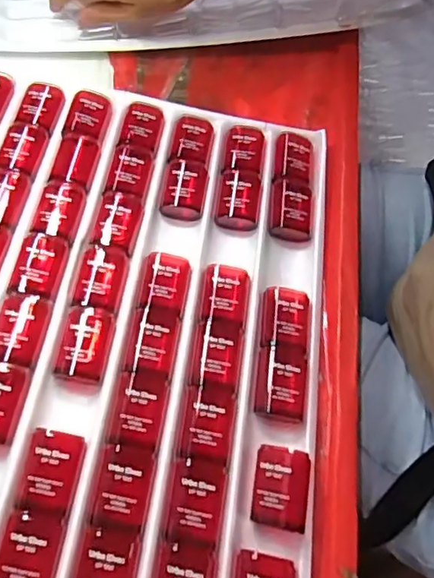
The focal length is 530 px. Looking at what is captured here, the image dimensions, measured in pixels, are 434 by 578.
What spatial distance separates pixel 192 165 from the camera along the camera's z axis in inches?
15.43

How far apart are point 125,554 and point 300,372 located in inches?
5.49

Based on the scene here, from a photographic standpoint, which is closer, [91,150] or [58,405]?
[58,405]

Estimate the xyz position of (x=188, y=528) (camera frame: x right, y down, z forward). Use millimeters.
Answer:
(-18, 123, 312)

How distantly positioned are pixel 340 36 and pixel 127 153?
0.239 meters

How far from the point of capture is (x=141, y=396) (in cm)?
32.8

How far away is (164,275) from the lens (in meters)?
0.355

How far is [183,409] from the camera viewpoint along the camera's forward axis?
33.5 centimetres

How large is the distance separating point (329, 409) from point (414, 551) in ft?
0.483

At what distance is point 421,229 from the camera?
1.601 feet

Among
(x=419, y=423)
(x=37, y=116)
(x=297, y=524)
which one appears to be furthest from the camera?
(x=419, y=423)

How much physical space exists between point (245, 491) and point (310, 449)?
0.149 feet

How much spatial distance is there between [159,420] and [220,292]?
0.290 feet

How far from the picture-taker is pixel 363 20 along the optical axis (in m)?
0.448

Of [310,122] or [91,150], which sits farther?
[310,122]

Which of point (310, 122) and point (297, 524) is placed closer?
point (297, 524)

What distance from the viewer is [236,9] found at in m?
0.441

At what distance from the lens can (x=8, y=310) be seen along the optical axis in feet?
1.075

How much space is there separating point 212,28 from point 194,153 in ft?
0.440

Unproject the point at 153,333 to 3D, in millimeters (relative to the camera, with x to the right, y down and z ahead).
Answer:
(-42, 24, 339)

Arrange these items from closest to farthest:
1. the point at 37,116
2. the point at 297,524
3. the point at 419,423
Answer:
the point at 297,524 → the point at 37,116 → the point at 419,423

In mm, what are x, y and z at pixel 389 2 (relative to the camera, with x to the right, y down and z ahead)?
(158, -265, 456)

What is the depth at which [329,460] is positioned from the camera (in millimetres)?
357
